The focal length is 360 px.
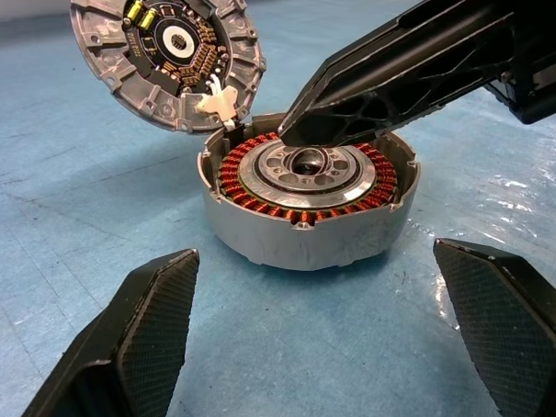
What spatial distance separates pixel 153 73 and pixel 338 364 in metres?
0.140

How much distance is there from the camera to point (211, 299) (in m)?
0.136

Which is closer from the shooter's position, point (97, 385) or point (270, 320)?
point (97, 385)

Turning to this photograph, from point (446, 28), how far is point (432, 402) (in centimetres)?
11.0

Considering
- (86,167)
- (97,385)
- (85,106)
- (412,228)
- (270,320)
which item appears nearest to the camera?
(97,385)

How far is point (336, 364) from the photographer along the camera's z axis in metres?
0.117

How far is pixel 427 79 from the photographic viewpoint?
10.1 centimetres

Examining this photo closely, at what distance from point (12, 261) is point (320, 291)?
127 mm

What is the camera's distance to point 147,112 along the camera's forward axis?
152mm

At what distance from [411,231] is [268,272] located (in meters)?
0.070

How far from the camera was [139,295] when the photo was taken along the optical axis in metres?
0.075

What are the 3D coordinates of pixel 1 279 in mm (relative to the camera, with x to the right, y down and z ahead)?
(-109, 28, 143)

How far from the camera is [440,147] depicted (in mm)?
226

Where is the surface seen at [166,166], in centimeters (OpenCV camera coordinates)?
(-6.3, -2.4, 20.6)

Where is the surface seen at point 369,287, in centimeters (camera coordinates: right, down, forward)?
(3.6, 3.1, 14.1)

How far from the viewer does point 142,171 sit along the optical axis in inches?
7.97

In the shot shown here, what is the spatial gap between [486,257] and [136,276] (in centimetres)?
7.9

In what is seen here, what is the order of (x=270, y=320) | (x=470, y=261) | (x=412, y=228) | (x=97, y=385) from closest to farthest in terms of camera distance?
(x=97, y=385), (x=470, y=261), (x=270, y=320), (x=412, y=228)

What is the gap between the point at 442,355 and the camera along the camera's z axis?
0.120 m

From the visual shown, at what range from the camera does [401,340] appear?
124mm

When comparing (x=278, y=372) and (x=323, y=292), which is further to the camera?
(x=323, y=292)

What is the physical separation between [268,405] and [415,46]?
11.4 centimetres

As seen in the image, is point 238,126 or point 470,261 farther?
point 238,126
